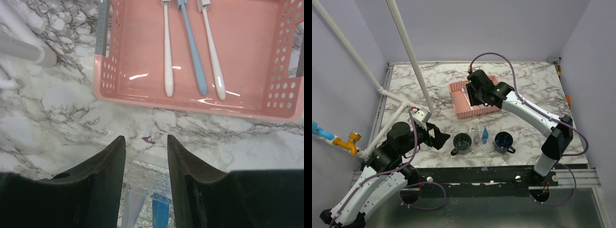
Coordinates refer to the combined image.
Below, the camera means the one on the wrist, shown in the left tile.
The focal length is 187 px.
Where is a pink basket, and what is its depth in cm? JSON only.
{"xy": [143, 90], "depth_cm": 34.1}
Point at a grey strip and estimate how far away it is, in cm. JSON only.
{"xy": [102, 26], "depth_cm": 25.7}
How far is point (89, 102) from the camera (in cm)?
35.3
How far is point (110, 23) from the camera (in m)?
0.284
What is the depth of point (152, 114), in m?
0.350
